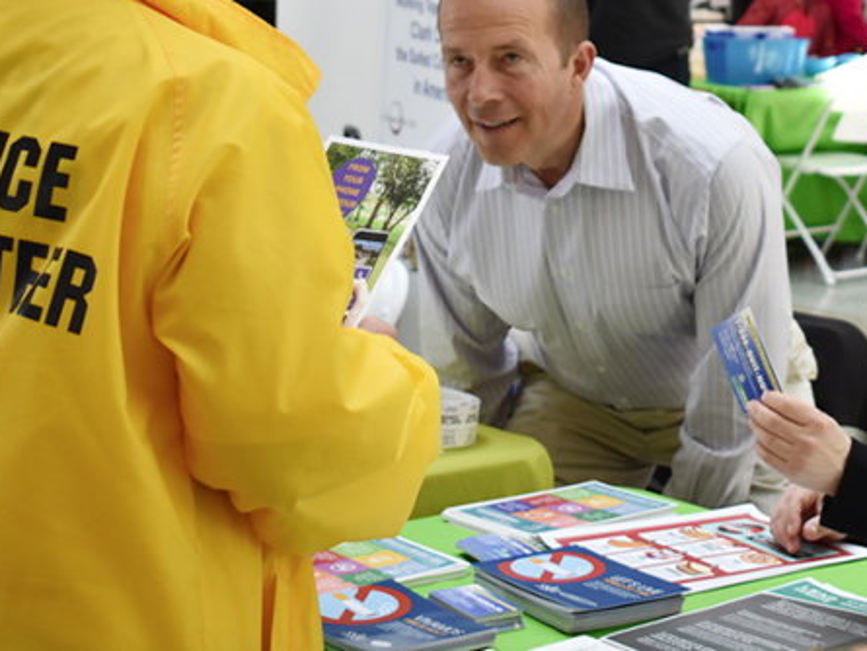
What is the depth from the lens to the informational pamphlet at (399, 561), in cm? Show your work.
Edges: (315, 579), (468, 563)
Physical size across the view ~ 18.7 cm
Apparent size = sqrt((468 - 315)**2 + (579 - 563)**2) = 154 px
Focal length ~ 1530 px
Depth = focal length * physical size / apparent size = 1530 * 18.7 / 154 = 185.8 cm
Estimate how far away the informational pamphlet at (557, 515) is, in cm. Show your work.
Edges: (442, 515), (674, 503)
Physical size across the view ~ 32.0 cm
Apparent size = sqrt((674 - 442)**2 + (515 - 503)**2) = 232 px
Depth = focal length * physical size / apparent size = 1530 * 32.0 / 232 = 211.0 cm
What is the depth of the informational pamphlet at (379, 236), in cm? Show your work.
Edges: (385, 145), (351, 326)
Physical size across the view ~ 25.2 cm
Apparent size = sqrt((385 - 351)**2 + (326 - 145)**2) = 184 px
Depth = focal length * physical size / apparent size = 1530 * 25.2 / 184 = 209.5 cm
